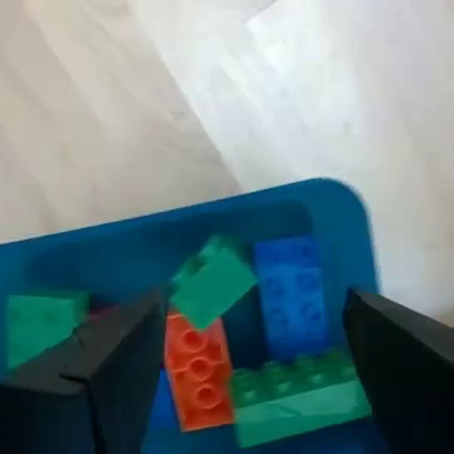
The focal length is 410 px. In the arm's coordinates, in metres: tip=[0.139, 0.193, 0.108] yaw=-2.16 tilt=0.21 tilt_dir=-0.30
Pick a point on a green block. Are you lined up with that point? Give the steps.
Green block: pixel (213, 279)
Where the gripper would land: (254, 230)
Error right in the image ≈ -0.017 m
Error up in the image ≈ -0.010 m
Image right, in the arm's axes = (cos(yaw), sin(yaw)) = (cos(-2.16), sin(-2.16)) = (-0.556, -0.831)
Image up, in the arm's axes = (-sin(yaw), cos(yaw)) = (0.831, -0.556)
Move = error right · image right + error up · image up = -0.017 · (-0.556, -0.831) + (-0.010) · (0.831, -0.556) = (0.001, 0.020) m
Goal = tip + move = (0.139, 0.193) + (0.001, 0.020) = (0.140, 0.213) m
Length of the move = √(0.001² + 0.020²) = 0.02002 m
Lined up (within 0.02 m)? 0.02002 ≥ 0.02, so no
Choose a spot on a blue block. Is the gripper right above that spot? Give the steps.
Blue block: pixel (286, 257)
Where the gripper would land: (254, 230)
Error right in the image ≈ 0.016 m
Error up in the image ≈ -0.011 m
Image right, in the arm's axes = (cos(yaw), sin(yaw)) = (cos(-2.16), sin(-2.16)) = (-0.556, -0.831)
Image up, in the arm's axes = (-sin(yaw), cos(yaw)) = (0.831, -0.556)
Move = error right · image right + error up · image up = 0.016 · (-0.556, -0.831) + (-0.011) · (0.831, -0.556) = (-0.018, -0.007) m
Goal = tip + move = (0.139, 0.193) + (-0.018, -0.007) = (0.121, 0.186) m
Length of the move = √((-0.018)² + (-0.007)²) = 0.019 m
Lined up (within 0.02 m)? 0.019 < 0.02, so yes
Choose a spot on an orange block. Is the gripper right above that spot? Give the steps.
Orange block: pixel (197, 352)
Where the gripper would land: (254, 230)
Error right in the image ≈ -0.029 m
Error up in the image ≈ -0.059 m
Image right, in the arm's axes = (cos(yaw), sin(yaw)) = (cos(-2.16), sin(-2.16)) = (-0.556, -0.831)
Image up, in the arm's axes = (-sin(yaw), cos(yaw)) = (0.831, -0.556)
Move = error right · image right + error up · image up = -0.029 · (-0.556, -0.831) + (-0.059) · (0.831, -0.556) = (-0.033, 0.057) m
Goal = tip + move = (0.139, 0.193) + (-0.033, 0.057) = (0.106, 0.250) m
Length of the move = √((-0.033)² + 0.057²) = 0.066 m
Lined up (within 0.02 m)? 0.066 ≥ 0.02, so no
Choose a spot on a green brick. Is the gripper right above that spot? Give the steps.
Green brick: pixel (46, 314)
Where the gripper would land: (254, 230)
Error right in the image ≈ -0.099 m
Error up in the image ≈ -0.035 m
Image right, in the arm's axes = (cos(yaw), sin(yaw)) = (cos(-2.16), sin(-2.16)) = (-0.556, -0.831)
Image up, in the arm's axes = (-sin(yaw), cos(yaw)) = (0.831, -0.556)
Move = error right · image right + error up · image up = -0.099 · (-0.556, -0.831) + (-0.035) · (0.831, -0.556) = (0.026, 0.102) m
Goal = tip + move = (0.139, 0.193) + (0.026, 0.102) = (0.165, 0.295) m
Length of the move = √(0.026² + 0.102²) = 0.105 m
Lined up (within 0.02 m)? 0.105 ≥ 0.02, so no
